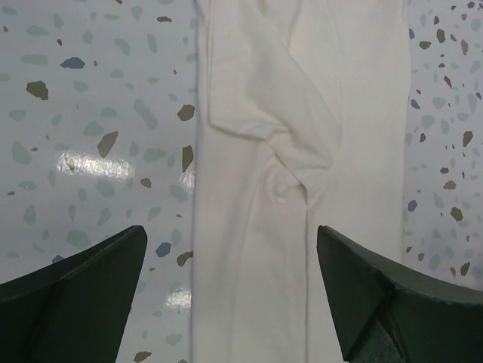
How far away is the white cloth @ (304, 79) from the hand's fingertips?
23.8 centimeters
